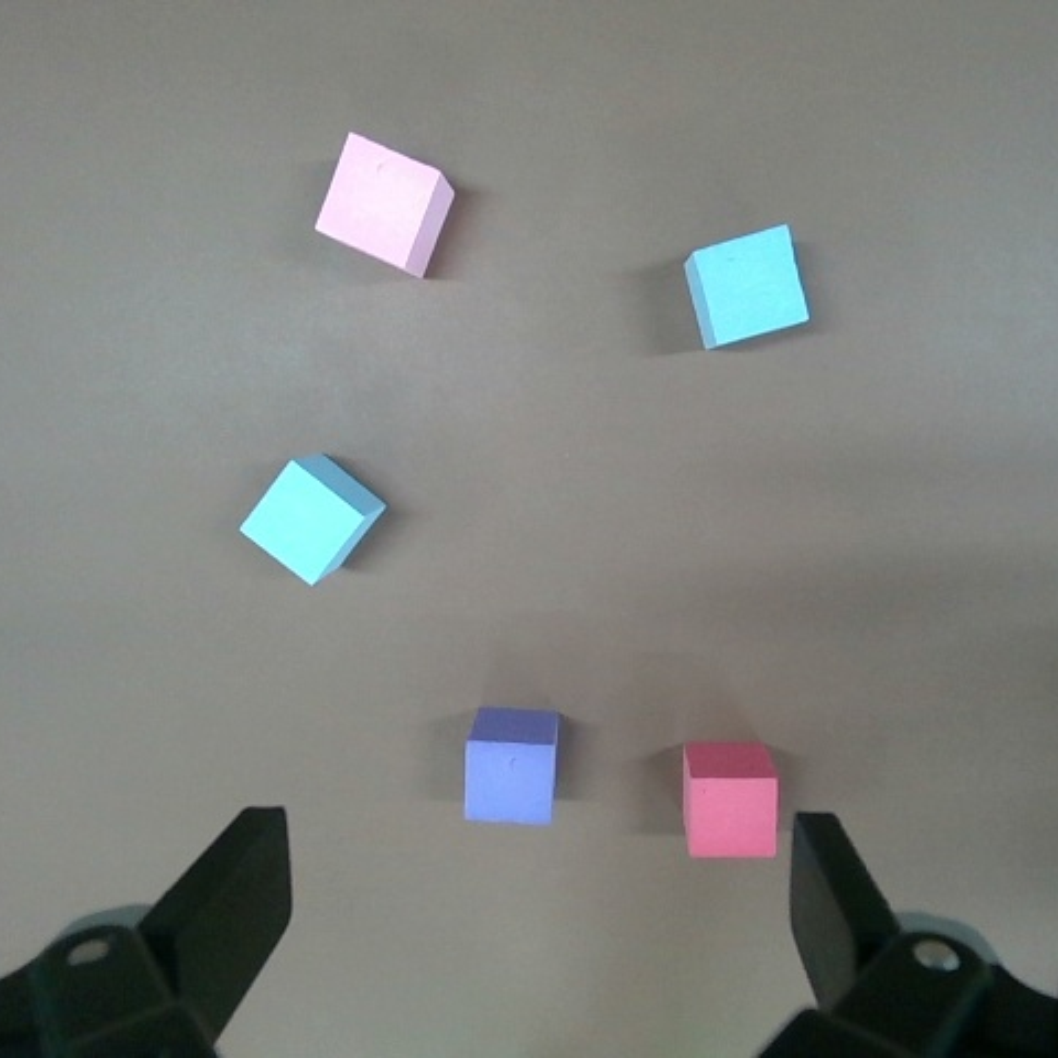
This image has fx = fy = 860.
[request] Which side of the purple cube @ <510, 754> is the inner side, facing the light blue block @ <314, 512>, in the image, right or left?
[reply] Left.
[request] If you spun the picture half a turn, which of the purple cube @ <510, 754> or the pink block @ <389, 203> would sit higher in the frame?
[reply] The purple cube.
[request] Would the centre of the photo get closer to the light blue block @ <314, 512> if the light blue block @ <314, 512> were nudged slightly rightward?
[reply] Yes.
